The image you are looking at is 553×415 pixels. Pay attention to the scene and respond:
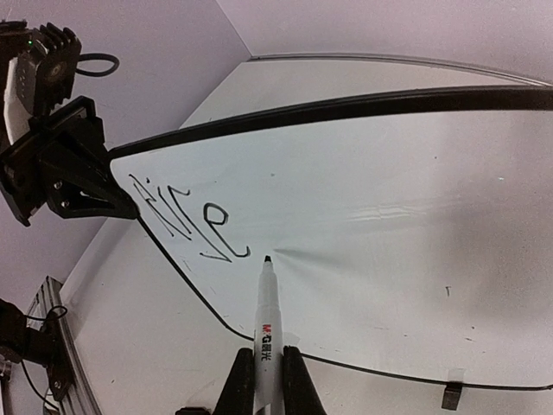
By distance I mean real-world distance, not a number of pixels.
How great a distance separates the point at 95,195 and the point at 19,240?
0.498 m

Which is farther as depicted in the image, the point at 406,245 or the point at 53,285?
the point at 53,285

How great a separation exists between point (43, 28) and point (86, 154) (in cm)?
9.2

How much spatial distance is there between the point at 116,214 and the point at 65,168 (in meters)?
0.049

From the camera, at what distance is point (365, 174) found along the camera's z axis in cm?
9.8

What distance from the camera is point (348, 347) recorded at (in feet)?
0.641

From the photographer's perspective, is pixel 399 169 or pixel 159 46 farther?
pixel 159 46

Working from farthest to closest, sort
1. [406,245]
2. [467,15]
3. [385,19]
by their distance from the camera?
[385,19] > [467,15] > [406,245]

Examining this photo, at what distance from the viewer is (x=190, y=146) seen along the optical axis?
124 millimetres

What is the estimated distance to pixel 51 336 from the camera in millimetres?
416

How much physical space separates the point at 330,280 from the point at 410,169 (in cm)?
7.8

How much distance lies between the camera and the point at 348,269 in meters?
0.137

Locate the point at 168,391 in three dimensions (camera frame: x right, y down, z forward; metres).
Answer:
(-0.121, 0.217, 0.295)

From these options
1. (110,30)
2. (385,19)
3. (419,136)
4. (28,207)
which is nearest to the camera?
(419,136)

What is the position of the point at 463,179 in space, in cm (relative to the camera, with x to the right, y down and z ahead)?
(6.3, -1.0, 8.4)

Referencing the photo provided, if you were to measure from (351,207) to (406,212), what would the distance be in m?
0.021

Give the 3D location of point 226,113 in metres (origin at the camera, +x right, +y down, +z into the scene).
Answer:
(-0.087, -0.188, 0.566)

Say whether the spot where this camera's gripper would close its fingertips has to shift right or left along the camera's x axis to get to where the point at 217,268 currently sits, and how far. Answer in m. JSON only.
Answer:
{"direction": "left", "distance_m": 0.038}

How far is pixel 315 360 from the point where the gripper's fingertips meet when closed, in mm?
181

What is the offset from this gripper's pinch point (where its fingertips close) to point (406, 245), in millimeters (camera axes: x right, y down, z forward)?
(53, -36, 18)

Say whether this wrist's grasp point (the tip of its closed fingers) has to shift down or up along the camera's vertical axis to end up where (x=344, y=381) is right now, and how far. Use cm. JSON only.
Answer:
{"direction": "down", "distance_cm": 9.9}

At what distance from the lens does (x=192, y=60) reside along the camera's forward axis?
626 millimetres

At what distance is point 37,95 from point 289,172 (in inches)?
5.99

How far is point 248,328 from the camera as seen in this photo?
247 millimetres

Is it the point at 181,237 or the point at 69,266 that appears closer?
the point at 181,237

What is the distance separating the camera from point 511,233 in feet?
0.285

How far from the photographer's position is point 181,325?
341 mm
